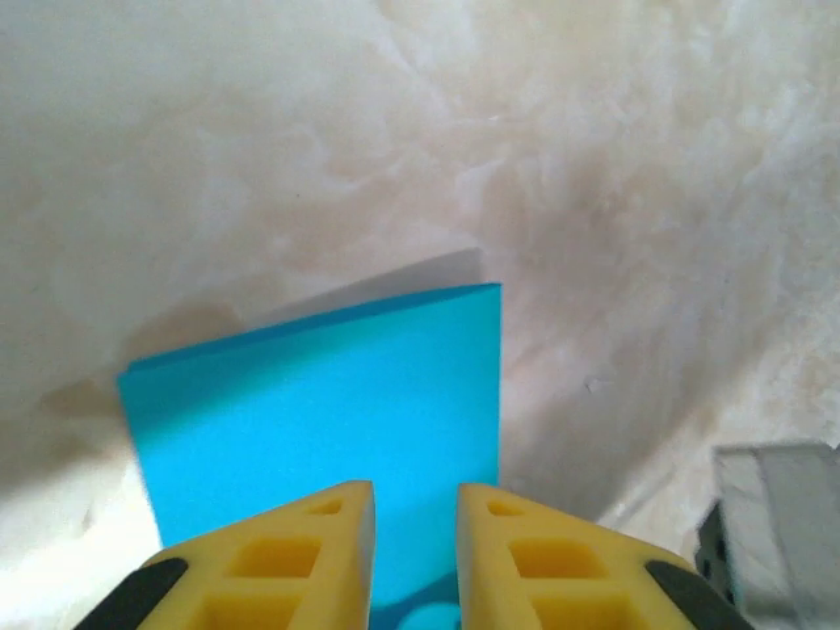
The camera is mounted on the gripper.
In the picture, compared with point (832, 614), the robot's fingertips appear higher.
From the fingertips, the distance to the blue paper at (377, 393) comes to 4 cm.
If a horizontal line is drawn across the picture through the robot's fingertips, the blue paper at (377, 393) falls above it.
